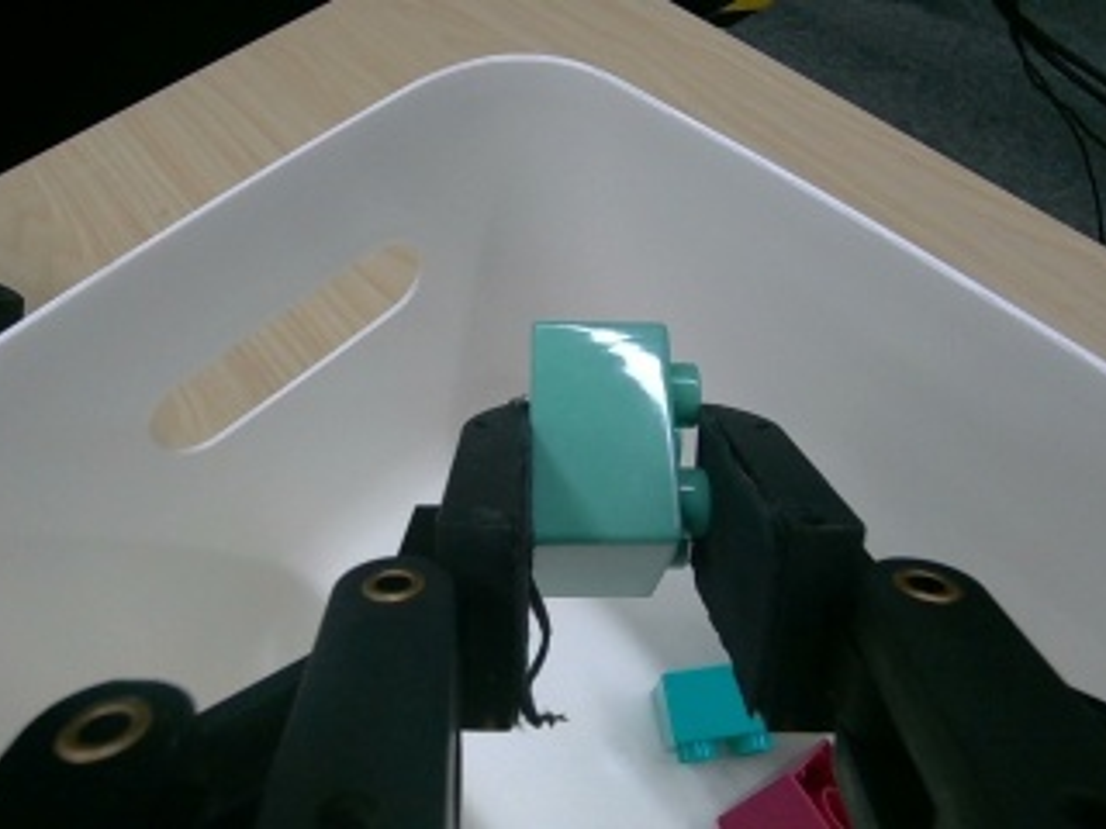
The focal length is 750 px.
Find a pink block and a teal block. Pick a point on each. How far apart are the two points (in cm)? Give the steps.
Pink block: at (807, 792), depth ≈ 20.1 cm
Teal block: at (710, 730), depth ≈ 20.6 cm
Difference in the image plane ≈ 2.9 cm
Depth difference = 20.6 - 20.1 = 0.5 cm
Straight-line distance = sqrt(difference in the image plane^2 + depth difference^2) = sqrt(2.9^2 + 0.5^2) = 2.9 cm
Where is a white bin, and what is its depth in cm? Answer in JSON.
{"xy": [57, 557], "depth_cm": 17.3}
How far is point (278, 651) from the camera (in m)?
0.251
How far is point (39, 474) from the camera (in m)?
0.164
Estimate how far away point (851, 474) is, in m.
0.199
